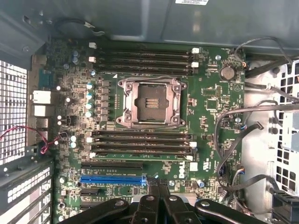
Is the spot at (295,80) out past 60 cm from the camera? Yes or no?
No
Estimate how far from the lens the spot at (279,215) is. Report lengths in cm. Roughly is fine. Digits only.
24
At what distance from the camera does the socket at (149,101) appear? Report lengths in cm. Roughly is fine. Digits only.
28
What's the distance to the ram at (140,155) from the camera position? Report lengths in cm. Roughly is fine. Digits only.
28
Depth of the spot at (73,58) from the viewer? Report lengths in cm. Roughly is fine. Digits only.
27
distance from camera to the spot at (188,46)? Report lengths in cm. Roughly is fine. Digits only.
28
